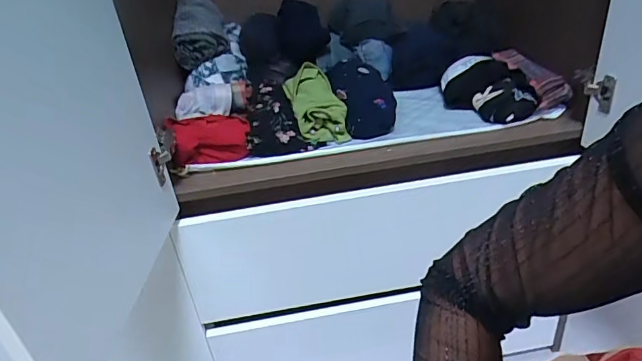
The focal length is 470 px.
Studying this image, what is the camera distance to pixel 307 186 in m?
0.806

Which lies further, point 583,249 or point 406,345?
point 406,345

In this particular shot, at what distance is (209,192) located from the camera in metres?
0.793

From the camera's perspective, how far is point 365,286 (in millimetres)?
932

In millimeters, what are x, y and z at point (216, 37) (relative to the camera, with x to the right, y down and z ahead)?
(-226, -309, 1023)

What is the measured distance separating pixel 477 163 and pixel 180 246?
1.751 ft

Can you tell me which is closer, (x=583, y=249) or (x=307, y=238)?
(x=583, y=249)

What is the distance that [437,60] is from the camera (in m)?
1.037

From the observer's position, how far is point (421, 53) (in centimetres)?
103.7

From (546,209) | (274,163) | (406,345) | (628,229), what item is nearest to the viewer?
(628,229)

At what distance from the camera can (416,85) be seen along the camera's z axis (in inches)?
40.79

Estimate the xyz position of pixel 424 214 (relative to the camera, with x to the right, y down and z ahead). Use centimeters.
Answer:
(19.0, 6.2, 86.3)

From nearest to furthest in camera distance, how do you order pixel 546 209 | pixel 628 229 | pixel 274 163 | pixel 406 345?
pixel 628 229
pixel 546 209
pixel 274 163
pixel 406 345

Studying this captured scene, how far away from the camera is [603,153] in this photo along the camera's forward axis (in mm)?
251

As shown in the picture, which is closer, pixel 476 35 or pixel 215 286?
pixel 215 286

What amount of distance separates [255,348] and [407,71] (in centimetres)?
67.2

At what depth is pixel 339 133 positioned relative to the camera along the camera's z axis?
2.832ft

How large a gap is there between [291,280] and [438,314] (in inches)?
23.35

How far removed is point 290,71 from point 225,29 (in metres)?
0.196

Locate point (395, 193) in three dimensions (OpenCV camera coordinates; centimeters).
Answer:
(13.0, 2.3, 82.6)

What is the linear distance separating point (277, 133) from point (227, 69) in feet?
0.826

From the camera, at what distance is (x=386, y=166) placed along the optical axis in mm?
810

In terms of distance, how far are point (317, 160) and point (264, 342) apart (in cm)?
41.4
